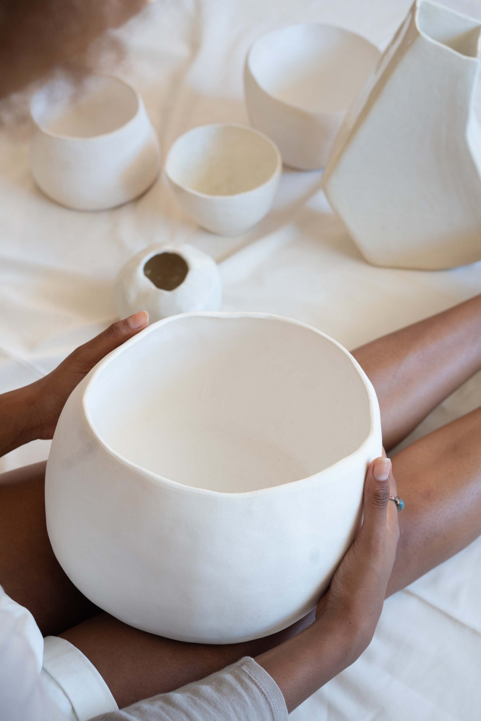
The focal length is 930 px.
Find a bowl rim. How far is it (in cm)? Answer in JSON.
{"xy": [206, 490], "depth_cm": 62.3}
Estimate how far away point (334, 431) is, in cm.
81.2
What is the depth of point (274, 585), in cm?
65.3
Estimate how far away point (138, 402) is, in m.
0.847
